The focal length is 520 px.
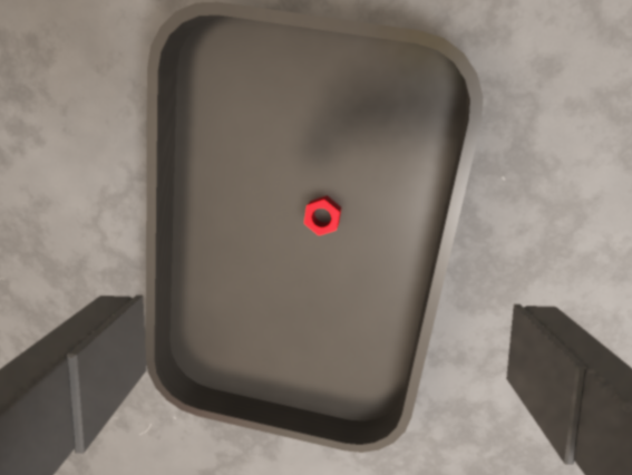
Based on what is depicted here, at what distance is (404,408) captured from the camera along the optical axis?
266 millimetres

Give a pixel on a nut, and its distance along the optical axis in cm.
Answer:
(316, 222), 25.4 cm

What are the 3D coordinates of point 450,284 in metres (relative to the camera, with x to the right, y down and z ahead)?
(0.068, 0.024, 0.260)

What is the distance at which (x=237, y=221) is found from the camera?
10.53 inches

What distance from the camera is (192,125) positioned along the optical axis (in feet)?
0.833

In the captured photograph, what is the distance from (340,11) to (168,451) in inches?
11.14

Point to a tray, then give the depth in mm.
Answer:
[244,196], 262 mm

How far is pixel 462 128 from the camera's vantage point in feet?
0.752

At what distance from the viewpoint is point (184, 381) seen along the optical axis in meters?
0.305

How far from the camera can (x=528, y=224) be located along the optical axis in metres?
0.241

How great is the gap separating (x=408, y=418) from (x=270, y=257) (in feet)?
0.361

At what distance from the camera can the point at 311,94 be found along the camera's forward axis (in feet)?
0.778

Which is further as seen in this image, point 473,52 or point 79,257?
point 79,257

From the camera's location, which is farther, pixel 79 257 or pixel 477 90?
pixel 79 257

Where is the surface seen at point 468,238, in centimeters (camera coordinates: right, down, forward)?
(7.5, 0.0, 25.0)

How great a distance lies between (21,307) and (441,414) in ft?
0.843

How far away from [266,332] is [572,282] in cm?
16.0

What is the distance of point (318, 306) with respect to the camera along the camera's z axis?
0.905 ft
